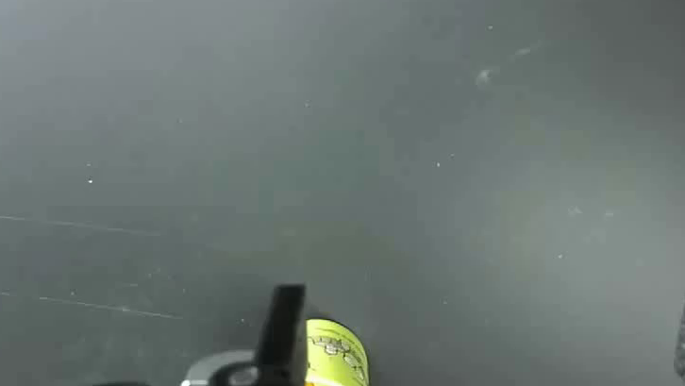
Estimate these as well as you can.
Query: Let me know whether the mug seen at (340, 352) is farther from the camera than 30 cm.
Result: yes
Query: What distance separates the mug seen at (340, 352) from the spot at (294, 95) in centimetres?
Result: 19.4 cm
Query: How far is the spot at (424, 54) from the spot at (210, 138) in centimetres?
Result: 16.9 cm
